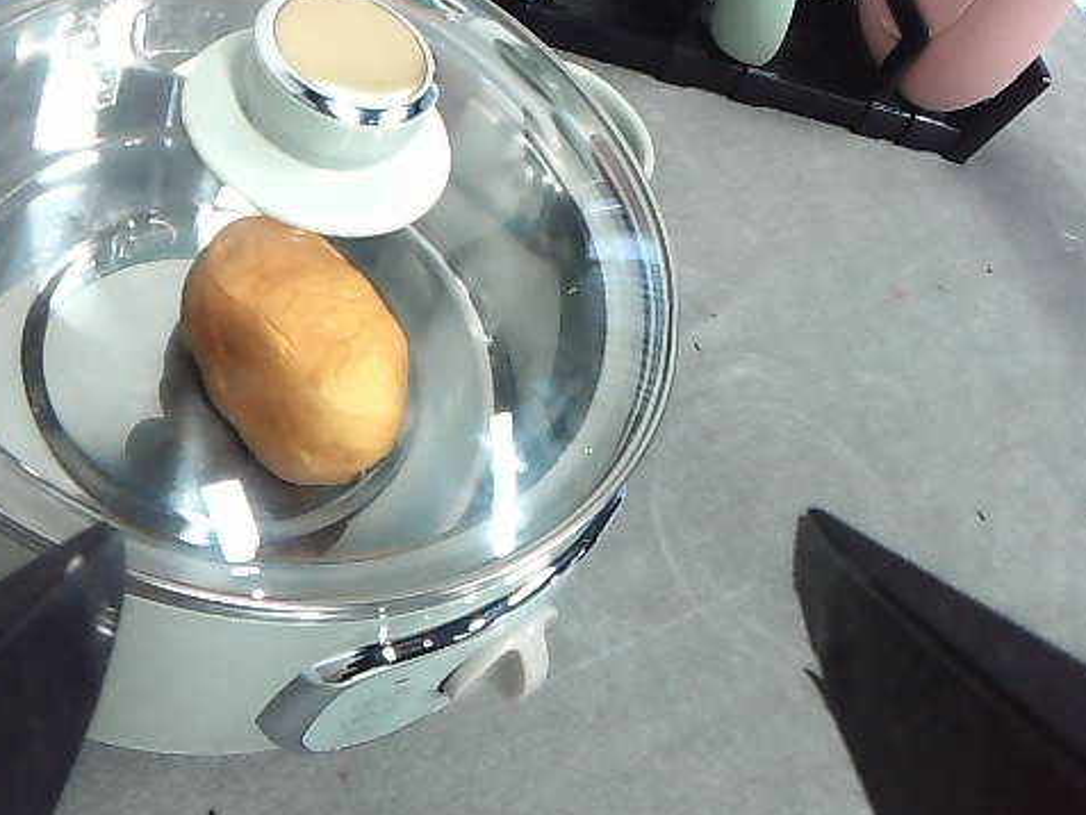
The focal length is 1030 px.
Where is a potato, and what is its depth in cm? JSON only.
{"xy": [297, 342], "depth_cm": 31.3}
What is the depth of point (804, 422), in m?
0.518
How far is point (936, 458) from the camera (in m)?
0.540
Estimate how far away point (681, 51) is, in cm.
63.1
